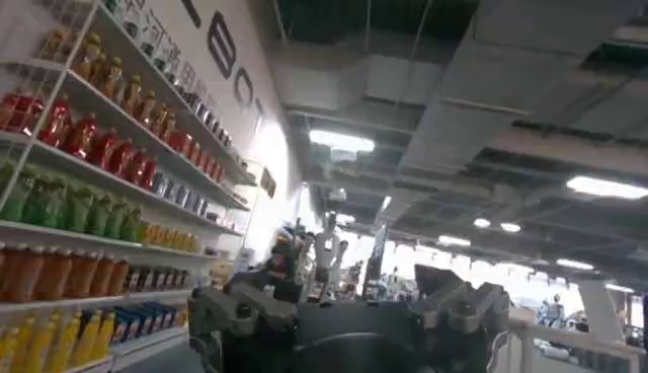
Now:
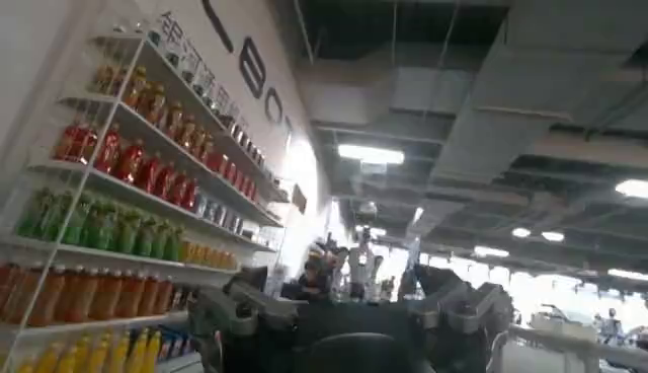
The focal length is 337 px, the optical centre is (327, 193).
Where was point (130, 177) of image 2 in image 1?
[81, 152]
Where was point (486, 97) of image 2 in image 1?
[454, 90]
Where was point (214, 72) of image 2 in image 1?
[179, 47]
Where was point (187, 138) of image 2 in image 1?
[148, 114]
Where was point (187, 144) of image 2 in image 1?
[147, 121]
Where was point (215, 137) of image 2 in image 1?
[178, 115]
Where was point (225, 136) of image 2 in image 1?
[189, 114]
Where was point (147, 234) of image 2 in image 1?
[101, 213]
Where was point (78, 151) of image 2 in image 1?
[20, 121]
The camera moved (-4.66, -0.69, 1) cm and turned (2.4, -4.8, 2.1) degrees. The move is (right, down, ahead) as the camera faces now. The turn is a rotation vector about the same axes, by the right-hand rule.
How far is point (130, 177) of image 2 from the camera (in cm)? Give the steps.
Match in image 1: (81, 152)
Lens distortion: small
Without the rotation = (81, 152) rotated by (-2.4, 4.8, -2.1) degrees = (122, 176)
Disparity in x = 122 - 130 = -8 px, too small to triangulate
Depth ~ 152.8 cm
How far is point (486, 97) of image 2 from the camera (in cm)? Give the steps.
Match in image 1: (454, 90)
Lens distortion: small
Without the rotation = (454, 90) rotated by (-2.4, 4.8, -2.1) degrees = (482, 97)
Disparity in x = 482 - 486 = -4 px, too small to triangulate
Depth ~ 347.7 cm
